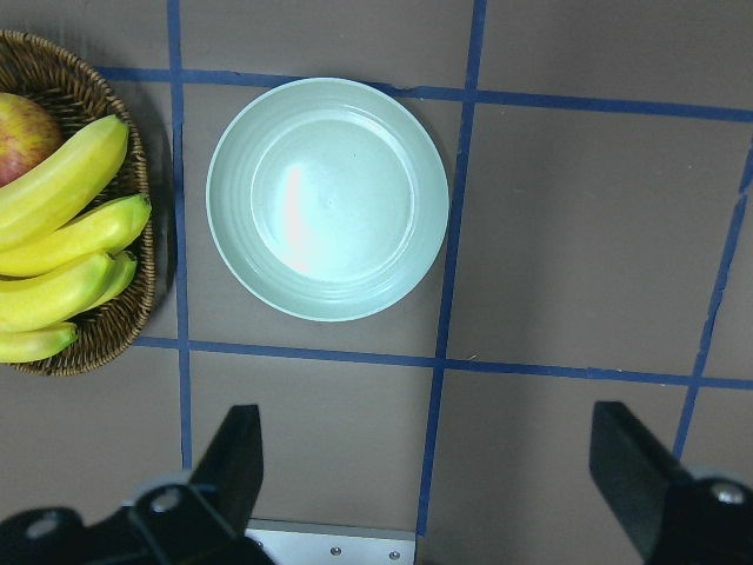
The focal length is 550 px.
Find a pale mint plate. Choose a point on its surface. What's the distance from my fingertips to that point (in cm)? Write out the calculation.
Where the fingertips would meet: at (425, 414), depth ~ 15.9 cm
Pale mint plate: at (326, 199), depth ~ 46.6 cm
Ahead = object depth - fingertip depth = 46.6 - 15.9 = 30.7 cm
Right of the fingertips ~ -6.1 cm
Down from the fingertips ~ -10.7 cm
Straight-line distance = sqrt(ahead**2 + right**2 + down**2) = sqrt(30.7**2 + (-6.1)**2 + (-10.7)**2) = 33.1 cm
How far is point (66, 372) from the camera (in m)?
0.48
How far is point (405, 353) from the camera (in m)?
0.51
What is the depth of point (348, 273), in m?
0.48
